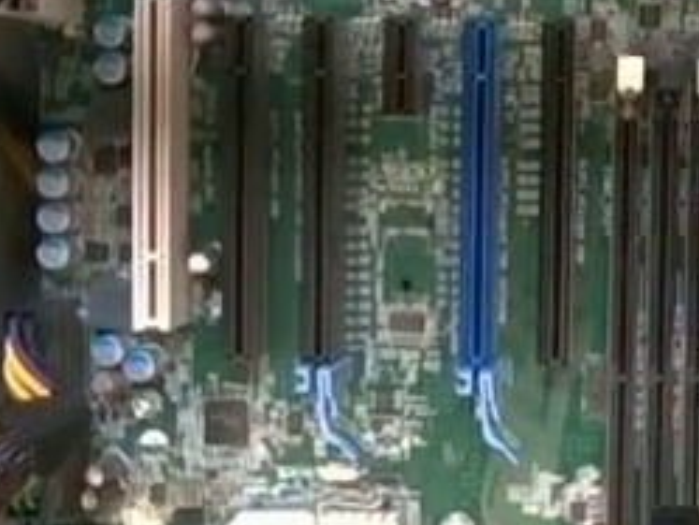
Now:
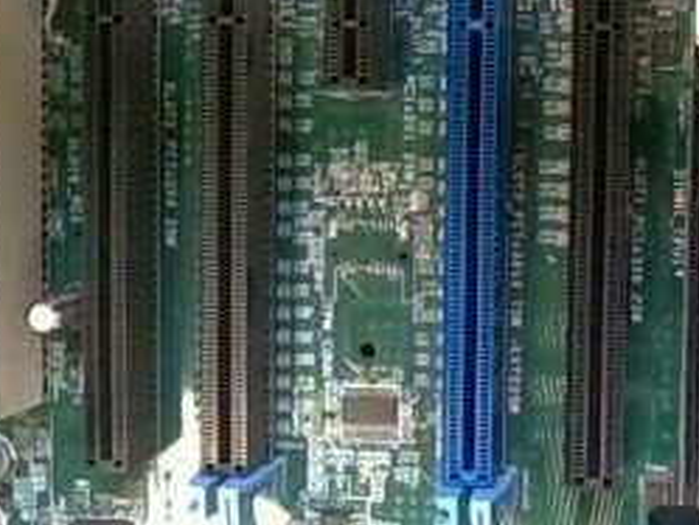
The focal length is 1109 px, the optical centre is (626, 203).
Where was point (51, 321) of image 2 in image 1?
[204, 265]
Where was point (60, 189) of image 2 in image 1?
[198, 181]
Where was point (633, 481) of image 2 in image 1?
[579, 365]
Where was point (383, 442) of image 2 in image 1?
[415, 344]
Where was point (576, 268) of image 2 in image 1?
[544, 229]
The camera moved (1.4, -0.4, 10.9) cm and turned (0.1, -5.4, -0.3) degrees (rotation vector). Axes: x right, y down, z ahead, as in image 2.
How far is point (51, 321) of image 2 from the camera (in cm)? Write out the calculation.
Match in image 1: (204, 265)
Lens distortion: small
Corrected for the turn = (204, 265) rotated by (-0.1, 5.4, 0.3) degrees = (319, 263)
Disparity in x = 319 - 51 = 268 px
Pixels from centre = 319 - 626 = -307 px
Depth = (focal length * move right - pixels from centre * move ahead) / disparity = (1109 * 1.4 - (-307) * 10.9) / 268 = (1552.6 - (-3346.3)) / 268 = 4898.9 / 268 = 18.3 cm
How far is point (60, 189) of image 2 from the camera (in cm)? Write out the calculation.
Match in image 1: (198, 181)
Lens distortion: small
Corrected for the turn = (198, 181) rotated by (-0.1, 5.4, 0.3) degrees = (314, 182)
Disparity in x = 314 - 60 = 254 px
Pixels from centre = 314 - 626 = -312 px
Depth = (focal length * move right - pixels from centre * move ahead) / disparity = (1109 * 1.4 - (-312) * 10.9) / 254 = (1552.6 - (-3400.8)) / 254 = 4953.4 / 254 = 19.5 cm
